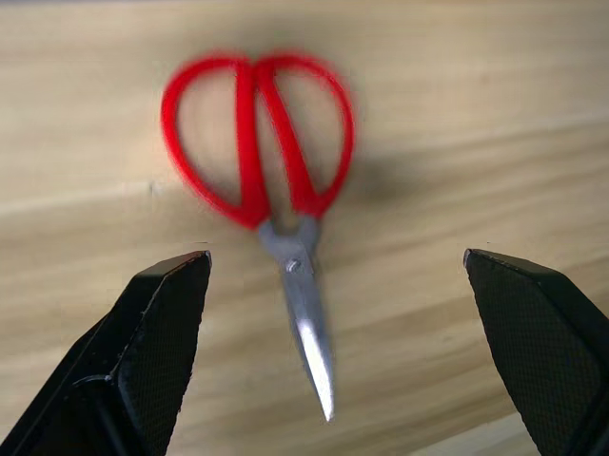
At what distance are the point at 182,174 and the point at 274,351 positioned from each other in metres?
0.09

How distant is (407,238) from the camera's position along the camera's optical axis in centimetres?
18.3

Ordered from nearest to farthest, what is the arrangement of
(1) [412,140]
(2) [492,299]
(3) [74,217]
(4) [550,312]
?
1. (4) [550,312]
2. (2) [492,299]
3. (3) [74,217]
4. (1) [412,140]

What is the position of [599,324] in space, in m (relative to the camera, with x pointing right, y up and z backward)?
(0.051, -0.016, -0.064)

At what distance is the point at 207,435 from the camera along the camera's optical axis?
149mm

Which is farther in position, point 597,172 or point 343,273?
point 597,172

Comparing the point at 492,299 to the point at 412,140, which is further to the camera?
the point at 412,140

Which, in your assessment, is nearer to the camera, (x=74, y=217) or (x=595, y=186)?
(x=74, y=217)

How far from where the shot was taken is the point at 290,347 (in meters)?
0.16

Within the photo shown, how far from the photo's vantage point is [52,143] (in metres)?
0.16

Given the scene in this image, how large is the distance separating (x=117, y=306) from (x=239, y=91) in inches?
5.12

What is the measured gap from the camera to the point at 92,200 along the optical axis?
0.16m

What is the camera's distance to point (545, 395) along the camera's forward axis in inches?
2.74

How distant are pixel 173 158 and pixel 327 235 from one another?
3.01 inches

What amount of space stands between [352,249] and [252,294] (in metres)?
0.05

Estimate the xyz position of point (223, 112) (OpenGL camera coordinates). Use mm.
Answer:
(-37, 56, -174)

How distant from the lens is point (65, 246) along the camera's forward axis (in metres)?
0.15

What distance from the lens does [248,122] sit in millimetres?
171

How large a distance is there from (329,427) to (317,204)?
0.10m

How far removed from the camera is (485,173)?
199mm

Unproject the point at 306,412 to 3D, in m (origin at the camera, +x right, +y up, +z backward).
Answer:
(0.002, -0.079, -0.161)

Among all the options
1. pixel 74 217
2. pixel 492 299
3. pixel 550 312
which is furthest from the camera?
pixel 74 217

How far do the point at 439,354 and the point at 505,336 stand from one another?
10.3 cm
